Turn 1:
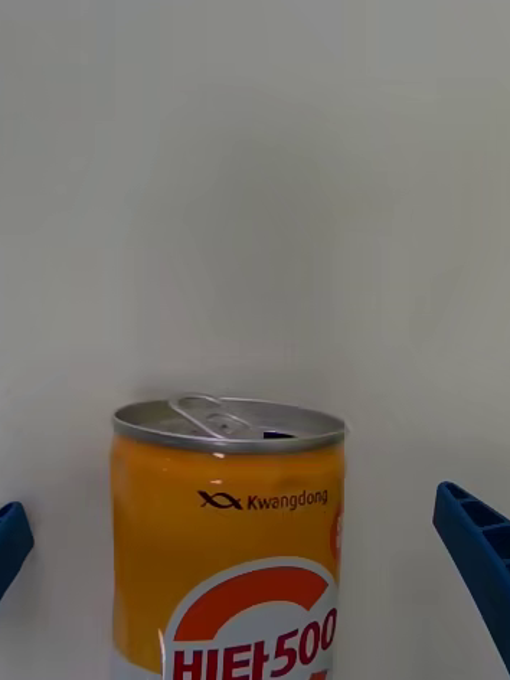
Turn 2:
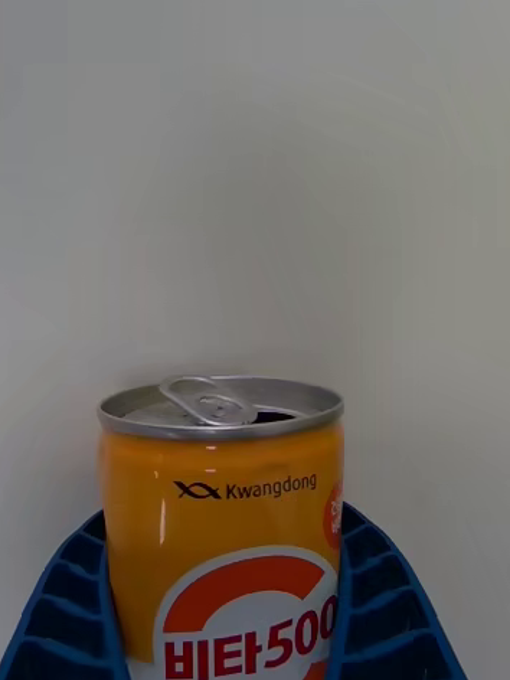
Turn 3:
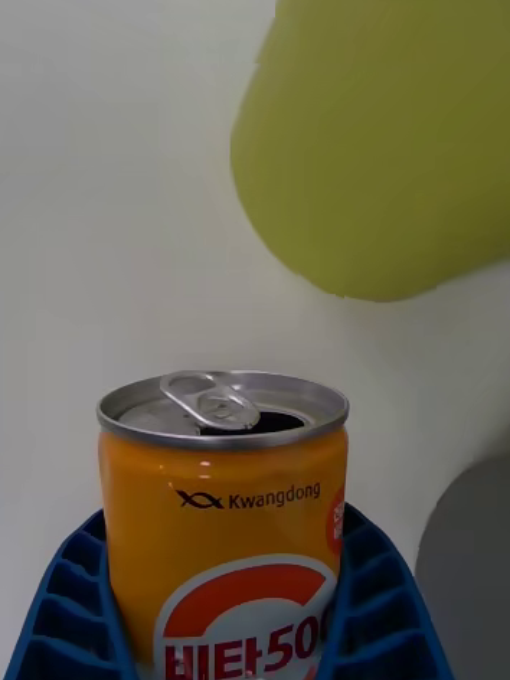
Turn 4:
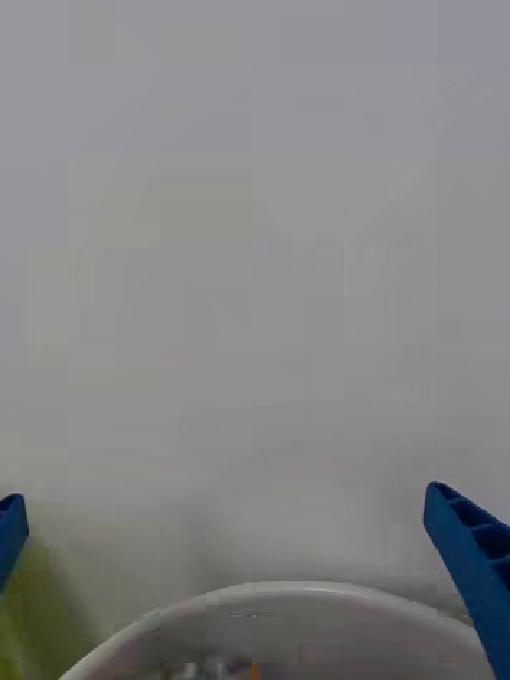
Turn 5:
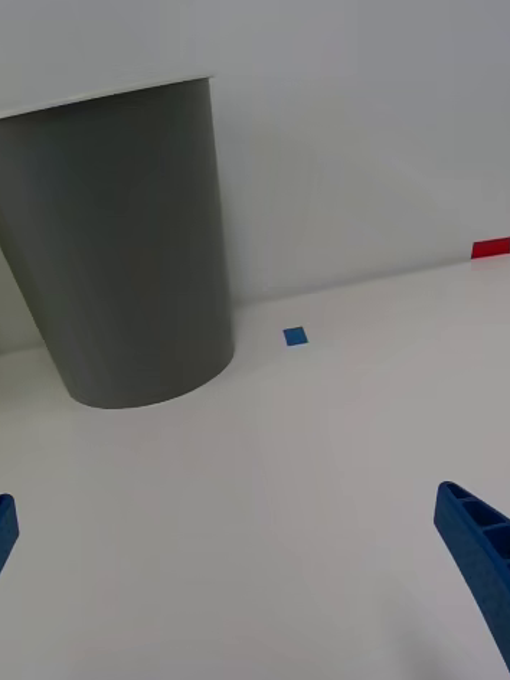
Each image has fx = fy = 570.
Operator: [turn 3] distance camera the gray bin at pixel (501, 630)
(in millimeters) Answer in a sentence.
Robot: The camera is separated from the gray bin at pixel (501, 630) by 289 millimeters.
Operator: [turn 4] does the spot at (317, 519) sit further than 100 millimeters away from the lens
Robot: Yes
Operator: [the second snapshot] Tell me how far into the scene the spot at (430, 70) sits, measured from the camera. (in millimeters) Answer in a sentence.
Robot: The camera sees the spot at (430, 70) at a depth of 167 millimeters.
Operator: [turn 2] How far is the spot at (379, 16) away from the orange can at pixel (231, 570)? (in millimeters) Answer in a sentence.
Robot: The distance from the spot at (379, 16) to the orange can at pixel (231, 570) is 150 millimeters.
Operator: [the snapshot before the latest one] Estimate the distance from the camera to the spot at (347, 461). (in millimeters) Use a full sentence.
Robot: The distance between the camera and the spot at (347, 461) comes out to 183 millimeters.
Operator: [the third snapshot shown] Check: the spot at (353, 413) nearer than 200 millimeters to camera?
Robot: No
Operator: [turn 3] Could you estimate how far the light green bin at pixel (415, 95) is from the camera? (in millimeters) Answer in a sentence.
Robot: The light green bin at pixel (415, 95) lies at roughly 181 millimeters from the camera.
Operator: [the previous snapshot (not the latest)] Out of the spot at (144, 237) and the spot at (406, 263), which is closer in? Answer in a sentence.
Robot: In the depth comparison of the spot at (144, 237) and the spot at (406, 263), the closer one is the spot at (406, 263).
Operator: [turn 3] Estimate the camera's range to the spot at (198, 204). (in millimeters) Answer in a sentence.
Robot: The z-distance from the camera to the spot at (198, 204) is 297 millimeters.
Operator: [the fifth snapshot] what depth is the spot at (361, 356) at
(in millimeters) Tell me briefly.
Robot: The spot at (361, 356) sits 468 millimeters from the camera.
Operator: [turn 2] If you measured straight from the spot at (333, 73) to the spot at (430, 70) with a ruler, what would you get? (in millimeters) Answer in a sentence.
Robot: A string stretched from the spot at (333, 73) to the spot at (430, 70) would measure 32 millimeters.
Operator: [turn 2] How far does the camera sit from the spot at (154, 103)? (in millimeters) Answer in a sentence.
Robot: Seen from the camera, the spot at (154, 103) lies at a depth of 139 millimeters.
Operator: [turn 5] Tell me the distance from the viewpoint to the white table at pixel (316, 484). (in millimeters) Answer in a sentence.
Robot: The white table at pixel (316, 484) is at a depth of 331 millimeters.
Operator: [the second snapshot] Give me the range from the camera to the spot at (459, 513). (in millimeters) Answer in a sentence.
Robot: The camera is separated from the spot at (459, 513) by 185 millimeters.
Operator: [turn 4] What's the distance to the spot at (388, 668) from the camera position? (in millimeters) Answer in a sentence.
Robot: The distance between the lens and the spot at (388, 668) is 209 millimeters.
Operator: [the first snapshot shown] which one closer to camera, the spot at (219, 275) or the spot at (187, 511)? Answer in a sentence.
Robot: Of the spot at (219, 275) and the spot at (187, 511), the camera is closer to the spot at (187, 511).
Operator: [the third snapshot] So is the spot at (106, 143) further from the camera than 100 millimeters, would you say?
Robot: Yes
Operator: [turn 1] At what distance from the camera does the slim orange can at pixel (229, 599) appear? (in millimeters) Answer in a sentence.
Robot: The depth of the slim orange can at pixel (229, 599) is 101 millimeters.
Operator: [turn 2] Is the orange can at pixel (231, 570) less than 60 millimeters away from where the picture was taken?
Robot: No
